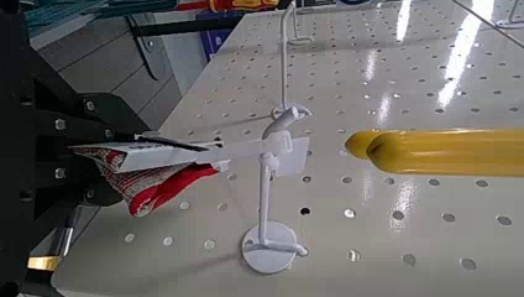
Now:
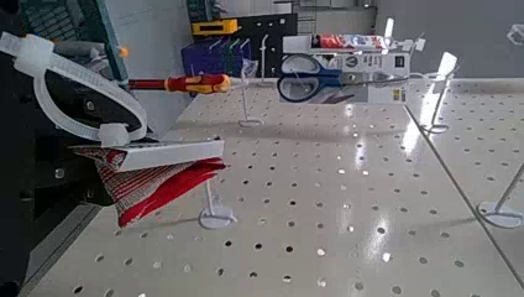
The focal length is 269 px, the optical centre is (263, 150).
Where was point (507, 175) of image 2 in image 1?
out of view
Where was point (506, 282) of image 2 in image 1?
out of view
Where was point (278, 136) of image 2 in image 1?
[334, 48]
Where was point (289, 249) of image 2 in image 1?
hidden
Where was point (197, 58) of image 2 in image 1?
hidden
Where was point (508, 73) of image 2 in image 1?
out of view
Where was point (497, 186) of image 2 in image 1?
out of view
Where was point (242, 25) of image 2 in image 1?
out of view
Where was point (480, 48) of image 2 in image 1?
out of view
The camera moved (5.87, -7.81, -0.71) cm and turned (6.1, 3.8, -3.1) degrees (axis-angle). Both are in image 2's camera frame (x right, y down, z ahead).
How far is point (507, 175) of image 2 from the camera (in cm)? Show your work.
Same point in image 1: out of view, so can't triangulate
Estimated depth ≈ 31.1 cm
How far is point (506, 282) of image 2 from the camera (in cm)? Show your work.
Same point in image 1: out of view, so can't triangulate
Estimated depth ≈ 21.1 cm
